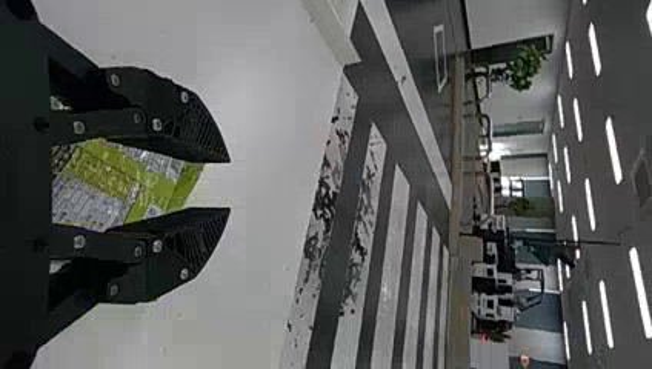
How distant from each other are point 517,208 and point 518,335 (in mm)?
4490

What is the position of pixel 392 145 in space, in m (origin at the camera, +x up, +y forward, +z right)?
(0.387, 3.423, 0.630)

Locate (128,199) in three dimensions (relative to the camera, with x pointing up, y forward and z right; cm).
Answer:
(-1.3, 26.9, -16.5)

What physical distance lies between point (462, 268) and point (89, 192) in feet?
24.001

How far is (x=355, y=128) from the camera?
2633mm

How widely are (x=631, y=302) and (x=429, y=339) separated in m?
3.423

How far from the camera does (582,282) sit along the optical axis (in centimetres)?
836.1

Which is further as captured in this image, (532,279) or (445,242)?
(532,279)

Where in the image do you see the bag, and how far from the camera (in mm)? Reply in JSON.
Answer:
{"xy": [165, 188], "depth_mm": 304}

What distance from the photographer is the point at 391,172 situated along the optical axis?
3.357m

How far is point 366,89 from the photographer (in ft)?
9.382

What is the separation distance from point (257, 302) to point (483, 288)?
8976mm

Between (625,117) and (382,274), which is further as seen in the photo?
(625,117)

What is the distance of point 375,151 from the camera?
3002mm

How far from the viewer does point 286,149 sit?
55.7 cm

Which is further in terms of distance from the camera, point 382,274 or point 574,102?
point 574,102

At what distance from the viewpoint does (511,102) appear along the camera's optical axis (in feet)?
36.293

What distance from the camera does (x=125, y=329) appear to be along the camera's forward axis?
12.46 inches
